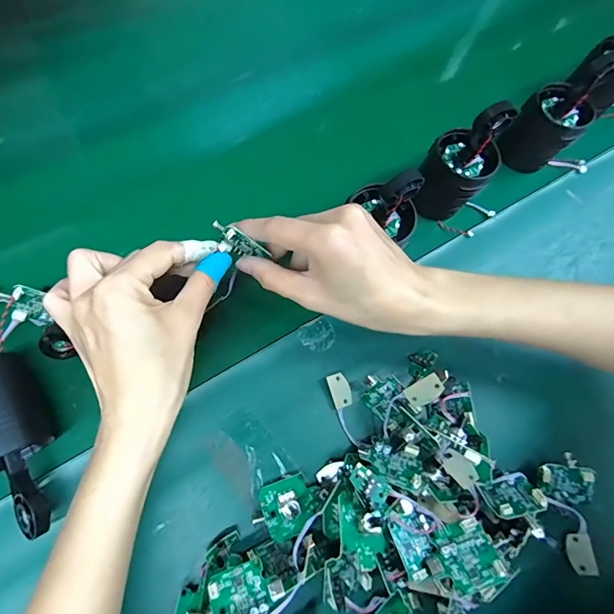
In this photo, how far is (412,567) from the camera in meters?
0.27

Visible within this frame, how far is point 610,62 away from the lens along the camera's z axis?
0.35 meters

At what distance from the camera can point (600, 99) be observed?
0.47m

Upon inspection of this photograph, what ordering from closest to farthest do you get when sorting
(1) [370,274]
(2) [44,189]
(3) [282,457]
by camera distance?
1. (1) [370,274]
2. (3) [282,457]
3. (2) [44,189]

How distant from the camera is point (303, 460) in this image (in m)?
0.31

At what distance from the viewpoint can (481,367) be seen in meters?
0.36

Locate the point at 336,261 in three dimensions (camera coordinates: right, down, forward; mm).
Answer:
(16, -27, 239)

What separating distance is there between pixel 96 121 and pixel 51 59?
0.15m

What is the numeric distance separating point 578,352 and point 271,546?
24.5cm

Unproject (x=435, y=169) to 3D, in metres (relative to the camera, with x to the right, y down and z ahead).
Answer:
(0.115, -0.126, 0.382)

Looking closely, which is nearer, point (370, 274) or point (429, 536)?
point (370, 274)

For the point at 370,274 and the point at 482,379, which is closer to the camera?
the point at 370,274

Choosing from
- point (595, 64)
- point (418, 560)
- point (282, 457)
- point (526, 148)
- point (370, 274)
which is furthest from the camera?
point (526, 148)

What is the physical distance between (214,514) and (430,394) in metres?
0.17

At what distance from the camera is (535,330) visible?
279 mm

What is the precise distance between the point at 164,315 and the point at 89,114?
0.66m

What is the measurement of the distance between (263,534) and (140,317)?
0.18 metres

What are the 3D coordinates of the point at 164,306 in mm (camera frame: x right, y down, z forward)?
(-82, -1, 228)

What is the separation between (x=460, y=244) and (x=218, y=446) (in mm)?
280

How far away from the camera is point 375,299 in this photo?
0.25m

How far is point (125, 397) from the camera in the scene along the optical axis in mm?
206

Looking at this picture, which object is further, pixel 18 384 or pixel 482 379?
pixel 482 379

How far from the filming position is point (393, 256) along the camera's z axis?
26.0 centimetres
